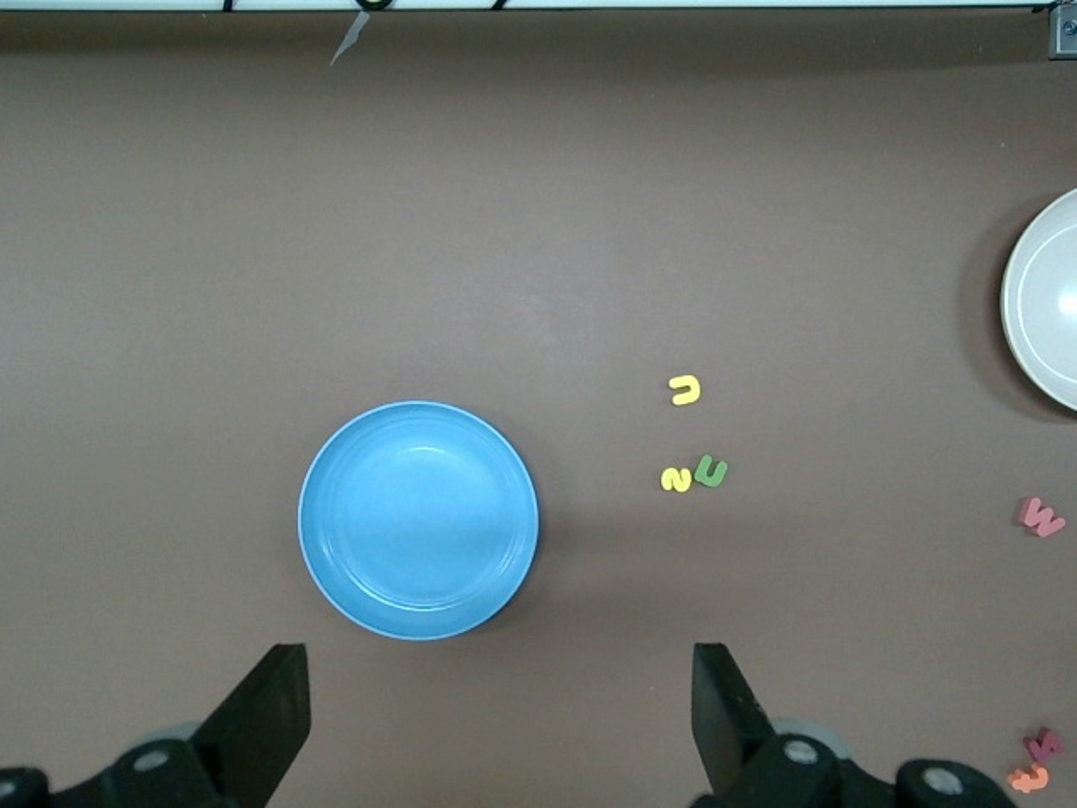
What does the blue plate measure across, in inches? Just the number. 7.8
